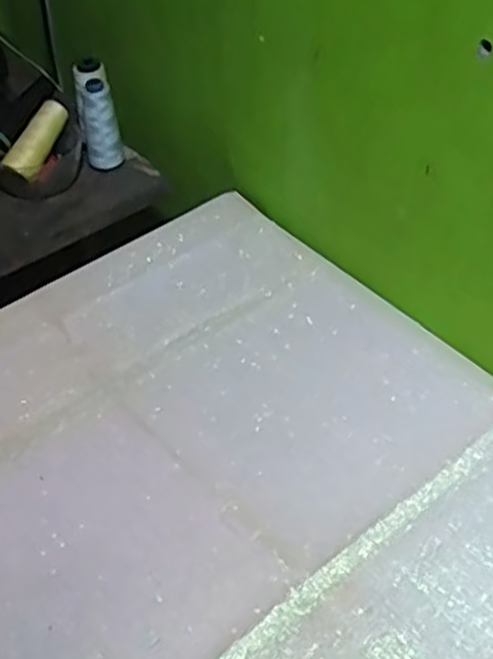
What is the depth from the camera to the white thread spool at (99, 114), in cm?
96.2
